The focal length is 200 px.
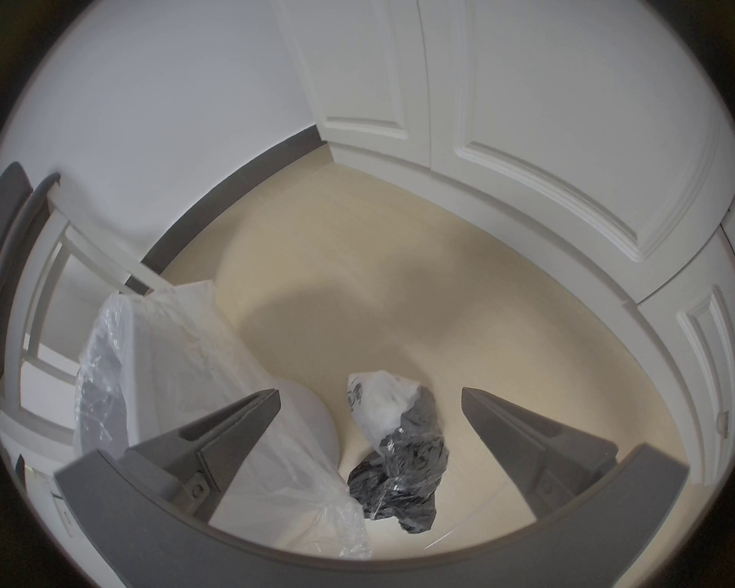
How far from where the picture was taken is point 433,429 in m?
0.17

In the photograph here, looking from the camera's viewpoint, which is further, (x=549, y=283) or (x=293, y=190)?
(x=293, y=190)

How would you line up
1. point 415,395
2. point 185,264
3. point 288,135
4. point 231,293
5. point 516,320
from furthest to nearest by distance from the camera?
point 288,135, point 185,264, point 231,293, point 516,320, point 415,395

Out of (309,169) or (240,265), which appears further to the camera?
(309,169)

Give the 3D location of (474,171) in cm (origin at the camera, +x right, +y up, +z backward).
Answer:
(16.3, 18.8, -25.0)

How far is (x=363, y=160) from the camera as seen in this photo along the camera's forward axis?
1.528 feet

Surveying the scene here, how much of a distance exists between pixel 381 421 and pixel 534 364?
227 millimetres

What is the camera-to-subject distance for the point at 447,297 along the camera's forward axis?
294 millimetres

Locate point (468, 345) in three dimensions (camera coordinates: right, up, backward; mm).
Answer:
(141, -70, -254)

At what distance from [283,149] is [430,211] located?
0.62 metres

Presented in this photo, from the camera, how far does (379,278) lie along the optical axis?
1.094 ft

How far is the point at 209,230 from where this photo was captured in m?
0.57

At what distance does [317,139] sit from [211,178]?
16.92 inches

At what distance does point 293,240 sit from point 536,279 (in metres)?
0.49

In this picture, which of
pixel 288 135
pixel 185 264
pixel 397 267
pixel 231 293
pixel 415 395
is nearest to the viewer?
pixel 415 395

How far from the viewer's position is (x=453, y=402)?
224 millimetres

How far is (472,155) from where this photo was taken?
9.19 inches

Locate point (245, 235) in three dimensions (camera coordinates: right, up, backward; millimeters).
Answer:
(-339, 165, -488)

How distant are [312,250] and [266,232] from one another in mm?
178

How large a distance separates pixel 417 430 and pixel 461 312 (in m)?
0.18

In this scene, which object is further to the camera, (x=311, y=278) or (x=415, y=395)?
(x=311, y=278)

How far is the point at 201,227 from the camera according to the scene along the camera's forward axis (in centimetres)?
57.6

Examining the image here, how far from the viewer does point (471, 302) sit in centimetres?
28.2
